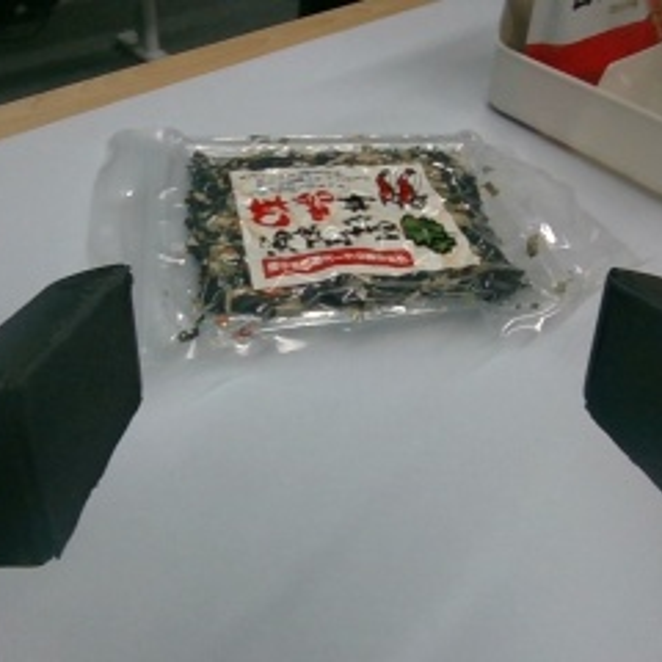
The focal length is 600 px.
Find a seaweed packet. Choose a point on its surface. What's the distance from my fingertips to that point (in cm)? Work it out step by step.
Where the fingertips would meet: pixel (351, 305), depth ≈ 10.8 cm
Seaweed packet: pixel (282, 235), depth ≈ 31.3 cm
Ahead = object depth − fingertip depth = 31.3 − 10.8 = 20.5 cm
Right of the fingertips ≈ -2.7 cm
Down from the fingertips ≈ -4.6 cm
Total distance = √(ahead² + right² + down²) = √(20.5² + (-2.7)² + (-4.6)²) = 21.2 cm
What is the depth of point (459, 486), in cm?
24.6
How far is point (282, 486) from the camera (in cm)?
23.7
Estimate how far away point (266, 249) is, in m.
0.308
